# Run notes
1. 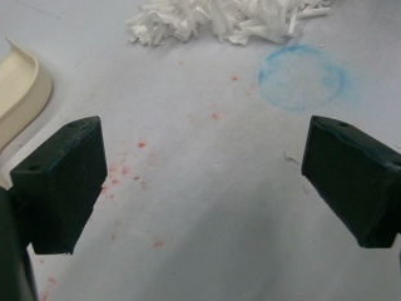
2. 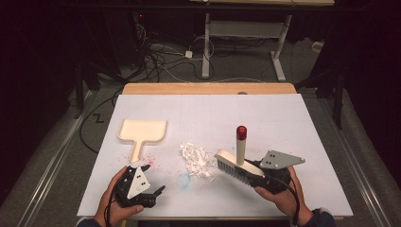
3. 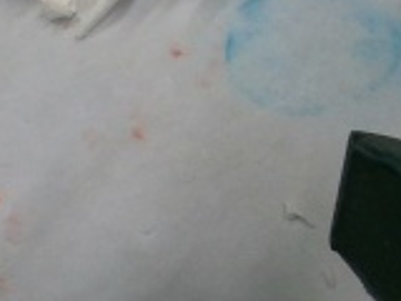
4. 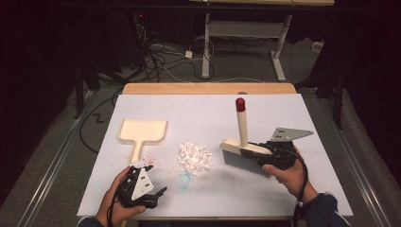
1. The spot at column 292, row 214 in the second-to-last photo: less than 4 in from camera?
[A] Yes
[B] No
B
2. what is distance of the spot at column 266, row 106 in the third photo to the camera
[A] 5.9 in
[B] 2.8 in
A
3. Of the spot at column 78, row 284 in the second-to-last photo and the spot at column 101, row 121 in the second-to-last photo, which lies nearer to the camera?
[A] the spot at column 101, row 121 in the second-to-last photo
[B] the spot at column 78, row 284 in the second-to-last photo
B
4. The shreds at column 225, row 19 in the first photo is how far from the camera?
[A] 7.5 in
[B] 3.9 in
A
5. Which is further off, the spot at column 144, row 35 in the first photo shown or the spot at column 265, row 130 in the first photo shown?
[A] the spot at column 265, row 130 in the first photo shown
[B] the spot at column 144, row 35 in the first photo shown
B
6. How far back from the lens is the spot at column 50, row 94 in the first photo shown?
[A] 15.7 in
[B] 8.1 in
B
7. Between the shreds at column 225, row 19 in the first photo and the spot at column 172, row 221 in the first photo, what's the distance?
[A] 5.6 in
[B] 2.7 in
A
